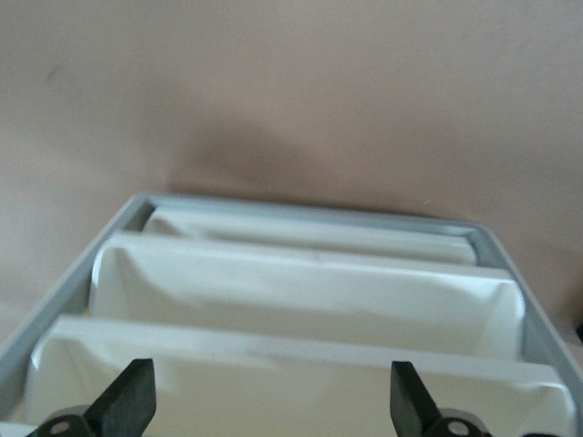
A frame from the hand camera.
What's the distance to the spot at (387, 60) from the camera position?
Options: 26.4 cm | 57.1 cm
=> 26.4 cm
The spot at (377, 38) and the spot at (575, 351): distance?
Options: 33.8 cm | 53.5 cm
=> 33.8 cm
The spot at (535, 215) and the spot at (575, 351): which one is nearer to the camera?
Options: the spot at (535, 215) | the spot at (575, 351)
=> the spot at (535, 215)
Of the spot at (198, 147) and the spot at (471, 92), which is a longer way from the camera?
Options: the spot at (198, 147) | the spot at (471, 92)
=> the spot at (198, 147)
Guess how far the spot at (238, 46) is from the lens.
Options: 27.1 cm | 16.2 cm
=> 27.1 cm
